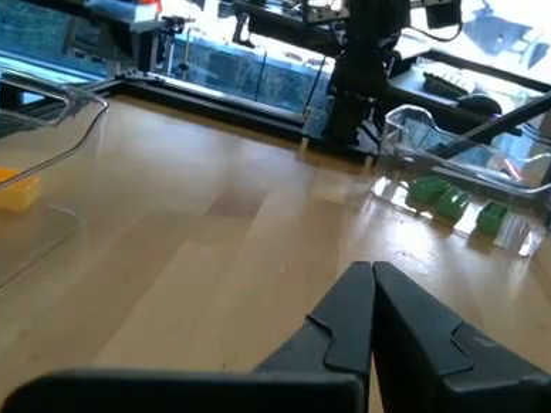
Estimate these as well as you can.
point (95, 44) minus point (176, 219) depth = 223.8 centimetres
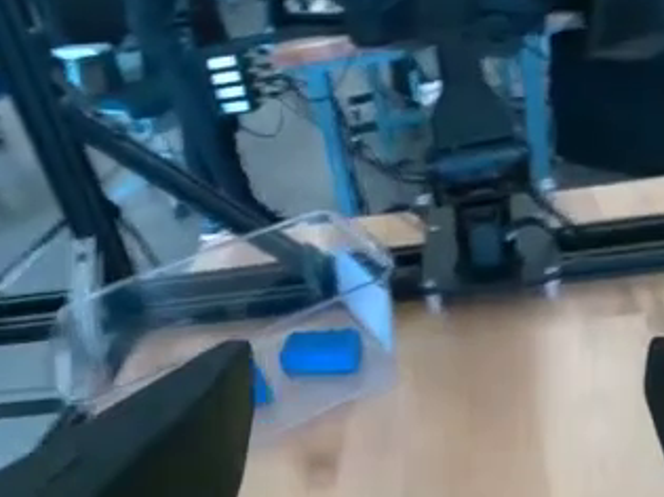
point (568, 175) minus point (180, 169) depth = 199.2 centimetres
